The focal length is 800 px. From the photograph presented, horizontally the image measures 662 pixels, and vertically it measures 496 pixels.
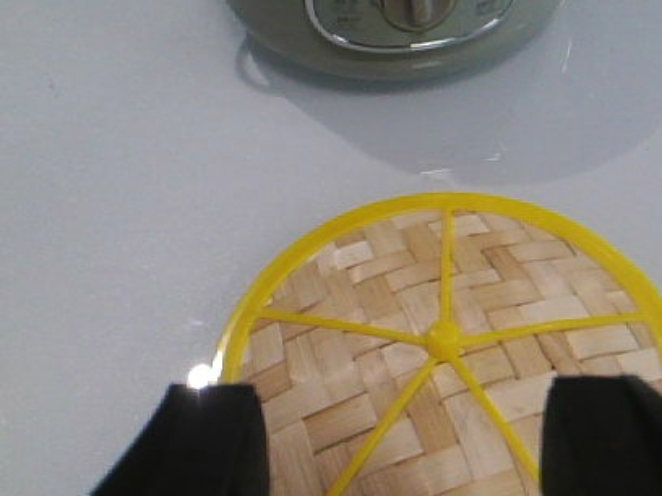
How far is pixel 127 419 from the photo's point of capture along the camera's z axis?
394mm

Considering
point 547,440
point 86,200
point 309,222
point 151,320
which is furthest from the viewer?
point 86,200

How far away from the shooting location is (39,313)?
43.7cm

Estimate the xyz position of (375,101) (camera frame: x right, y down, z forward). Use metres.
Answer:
(0.029, -0.094, 0.509)

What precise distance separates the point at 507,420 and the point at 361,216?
141mm

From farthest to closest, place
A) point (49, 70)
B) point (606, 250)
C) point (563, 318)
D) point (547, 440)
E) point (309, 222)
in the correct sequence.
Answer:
point (49, 70), point (309, 222), point (606, 250), point (563, 318), point (547, 440)

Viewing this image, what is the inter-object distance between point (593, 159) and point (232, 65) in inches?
9.72

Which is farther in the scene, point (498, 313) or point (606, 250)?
point (606, 250)

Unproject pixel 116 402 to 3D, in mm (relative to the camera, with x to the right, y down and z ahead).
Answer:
(-104, 75, 400)

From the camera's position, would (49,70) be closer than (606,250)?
No

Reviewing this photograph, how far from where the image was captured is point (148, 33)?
0.576 m

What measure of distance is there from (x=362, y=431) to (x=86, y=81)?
0.332m

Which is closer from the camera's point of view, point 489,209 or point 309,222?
point 489,209

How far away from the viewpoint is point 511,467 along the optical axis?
32.7 cm

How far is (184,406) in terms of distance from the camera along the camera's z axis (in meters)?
0.105

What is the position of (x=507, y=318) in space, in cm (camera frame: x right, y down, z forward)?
(8.1, 3.2, 36.3)

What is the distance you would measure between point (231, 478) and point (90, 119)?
472 millimetres

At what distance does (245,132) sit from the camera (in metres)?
0.505

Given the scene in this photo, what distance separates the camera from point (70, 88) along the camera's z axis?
548 mm

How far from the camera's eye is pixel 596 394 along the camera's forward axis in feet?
0.346

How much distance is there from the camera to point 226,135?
505 millimetres

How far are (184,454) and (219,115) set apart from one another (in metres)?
0.438

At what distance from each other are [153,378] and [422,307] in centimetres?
14.0
